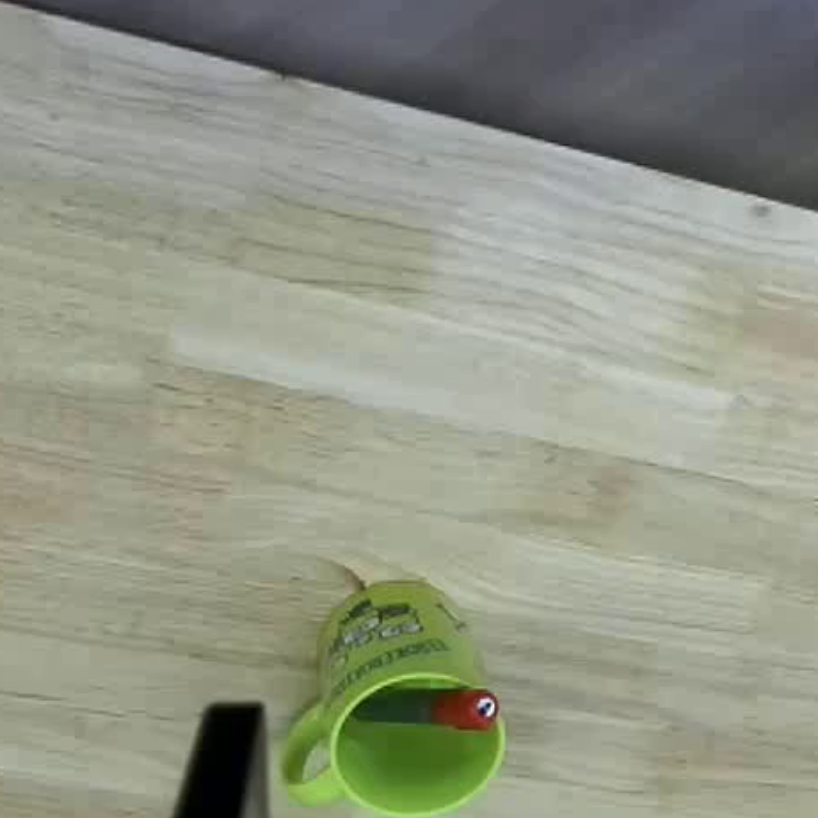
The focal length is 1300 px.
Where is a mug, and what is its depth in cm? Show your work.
Position in the image: (409, 769)
Endpoints: (384, 813), (415, 582)
Size in pixels = sqrt((415 - 384)^2 + (813 - 582)^2) = 233 px
Physical size ≈ 12.1 cm
Depth = focal length * physical size / size in pixels = 1300 * 12.1 / 233 = 67.5 cm
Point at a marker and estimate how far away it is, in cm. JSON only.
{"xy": [440, 706], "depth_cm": 62.6}
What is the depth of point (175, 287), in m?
0.610
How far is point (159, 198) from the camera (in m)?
0.590
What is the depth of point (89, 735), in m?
0.724
